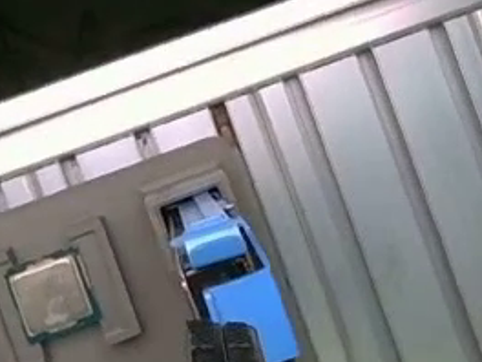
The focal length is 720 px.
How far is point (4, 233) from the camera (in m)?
0.351
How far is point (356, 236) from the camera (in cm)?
36.3
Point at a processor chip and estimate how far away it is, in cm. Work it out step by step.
Position in the image: (55, 304)
Endpoints: (40, 261), (65, 334)
Apparent size = sqrt((65 - 40)^2 + (334 - 261)^2) = 77 px
Physical size: about 3.6 cm
Distance = focal length * physical size / apparent size = 720 * 3.6 / 77 = 33.7 cm
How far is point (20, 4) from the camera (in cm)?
119.8
